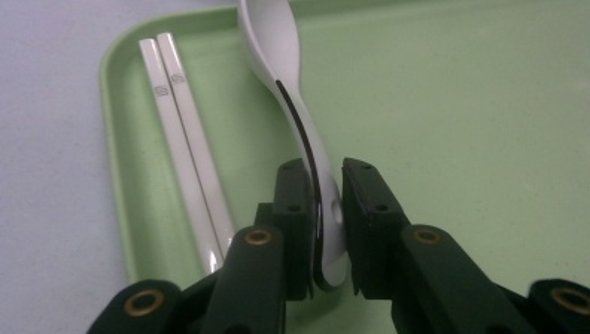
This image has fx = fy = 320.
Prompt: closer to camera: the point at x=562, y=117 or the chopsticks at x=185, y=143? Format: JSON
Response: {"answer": "chopsticks at x=185, y=143"}

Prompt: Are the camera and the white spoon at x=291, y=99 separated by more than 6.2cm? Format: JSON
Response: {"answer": true}

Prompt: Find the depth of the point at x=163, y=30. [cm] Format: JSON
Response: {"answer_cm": 14.5}

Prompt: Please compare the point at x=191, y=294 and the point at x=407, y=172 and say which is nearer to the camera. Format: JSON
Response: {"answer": "point at x=191, y=294"}

